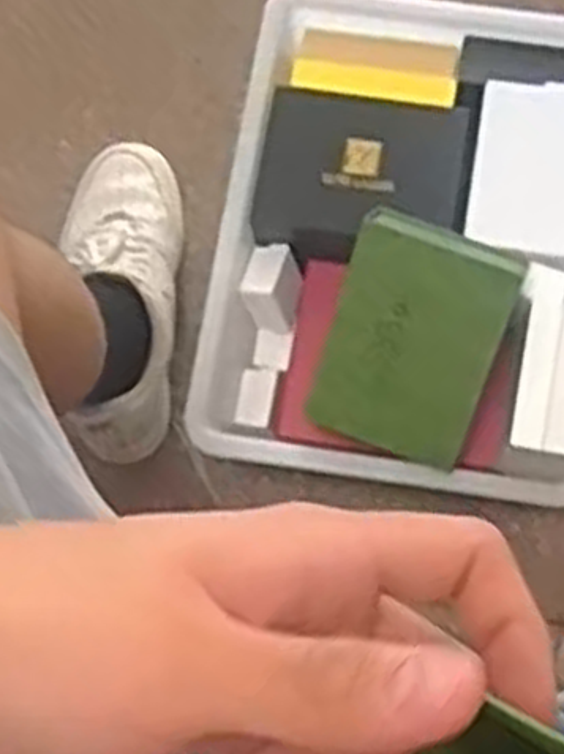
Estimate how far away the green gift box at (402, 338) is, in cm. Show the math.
Opposite edges: (451, 233), (370, 448)
True size ≈ 18.1 cm
Apparent size = √((451 - 370)² + (448 - 233)²) = 230 px
Focal length ≈ 1190 px
Distance = focal length · true size / apparent size = 1190 · 18.1 / 230 = 93.6 cm
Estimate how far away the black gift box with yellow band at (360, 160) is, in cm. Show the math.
Opposite edges: (345, 35), (345, 260)
True size ≈ 19.2 cm
Apparent size = 260 - 35 = 225 px
Distance = focal length · true size / apparent size = 1190 · 19.2 / 225 = 101.5 cm
